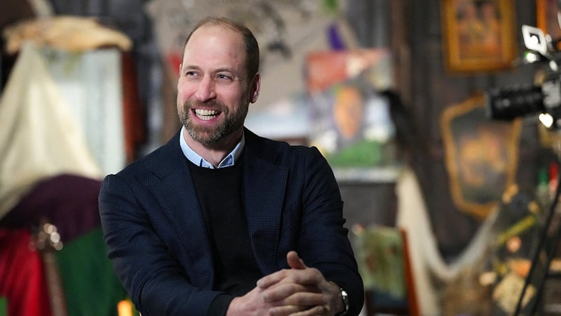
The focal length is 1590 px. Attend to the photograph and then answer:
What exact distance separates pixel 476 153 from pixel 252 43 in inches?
297

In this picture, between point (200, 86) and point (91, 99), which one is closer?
point (200, 86)

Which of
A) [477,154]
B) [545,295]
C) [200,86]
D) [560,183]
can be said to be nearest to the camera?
[200,86]

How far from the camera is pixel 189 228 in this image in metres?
3.35

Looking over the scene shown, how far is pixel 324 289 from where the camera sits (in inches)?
126

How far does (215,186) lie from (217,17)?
0.37 m

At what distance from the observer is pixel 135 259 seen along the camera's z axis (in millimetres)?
3342

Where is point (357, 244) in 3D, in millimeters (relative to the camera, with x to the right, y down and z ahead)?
(458, 515, 9430)

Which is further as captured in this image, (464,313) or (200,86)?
(464,313)

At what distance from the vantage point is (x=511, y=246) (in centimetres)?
906

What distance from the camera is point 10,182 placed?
10.4 m

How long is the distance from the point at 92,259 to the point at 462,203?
11.6ft

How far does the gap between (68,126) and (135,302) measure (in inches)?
315

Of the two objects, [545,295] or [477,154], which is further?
[477,154]

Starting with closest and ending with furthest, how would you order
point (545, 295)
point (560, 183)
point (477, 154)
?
1. point (560, 183)
2. point (545, 295)
3. point (477, 154)

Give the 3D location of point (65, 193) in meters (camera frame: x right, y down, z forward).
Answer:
(-1.35, 0.22, 9.92)

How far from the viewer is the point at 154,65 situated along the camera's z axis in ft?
38.4

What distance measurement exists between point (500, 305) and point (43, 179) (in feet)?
11.1

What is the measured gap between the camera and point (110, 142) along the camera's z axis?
37.8 feet

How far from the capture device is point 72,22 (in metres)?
11.7

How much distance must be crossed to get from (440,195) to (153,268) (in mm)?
7836

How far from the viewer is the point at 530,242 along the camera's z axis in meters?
8.93

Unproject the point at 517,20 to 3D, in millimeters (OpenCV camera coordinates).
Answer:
(1620, -938, 10875)
